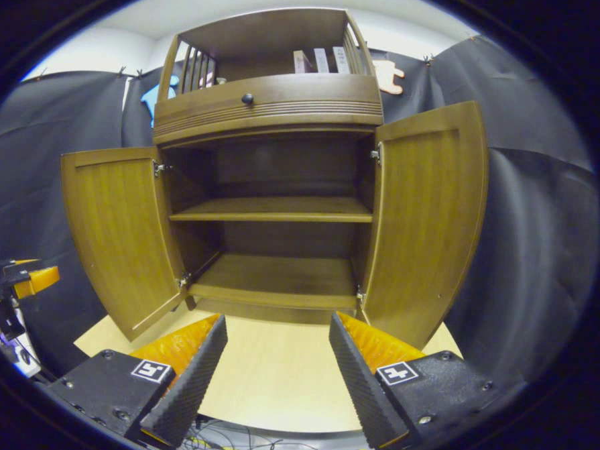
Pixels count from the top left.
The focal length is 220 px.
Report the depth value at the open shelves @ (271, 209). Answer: Around 53.0 cm
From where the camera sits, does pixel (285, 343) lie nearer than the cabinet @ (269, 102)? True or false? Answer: False
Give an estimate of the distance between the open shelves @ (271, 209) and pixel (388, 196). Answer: Around 28.1 cm
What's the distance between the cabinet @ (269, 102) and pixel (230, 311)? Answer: Around 70.5 cm
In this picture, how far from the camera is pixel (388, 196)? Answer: Around 39.9 cm
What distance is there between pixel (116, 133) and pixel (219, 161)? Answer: Around 60.4 cm
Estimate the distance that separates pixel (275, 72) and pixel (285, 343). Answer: Around 112.8 cm
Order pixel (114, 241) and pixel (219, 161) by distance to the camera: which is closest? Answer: Pixel (114, 241)
